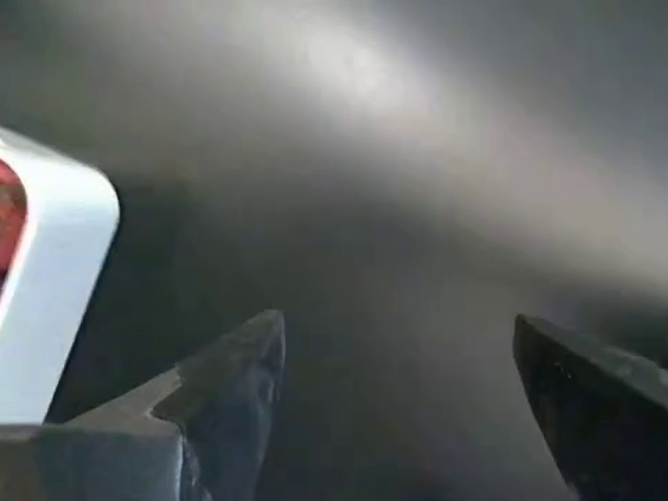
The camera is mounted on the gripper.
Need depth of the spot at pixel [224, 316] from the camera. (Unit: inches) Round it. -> 11 inches
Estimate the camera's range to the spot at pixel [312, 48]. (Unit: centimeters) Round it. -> 25 centimeters
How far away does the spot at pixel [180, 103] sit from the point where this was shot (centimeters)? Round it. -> 25 centimeters
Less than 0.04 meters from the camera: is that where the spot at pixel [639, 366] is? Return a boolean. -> false
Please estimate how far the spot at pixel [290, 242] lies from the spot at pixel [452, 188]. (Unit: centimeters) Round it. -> 10 centimeters
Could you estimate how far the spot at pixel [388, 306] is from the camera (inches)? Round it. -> 10 inches
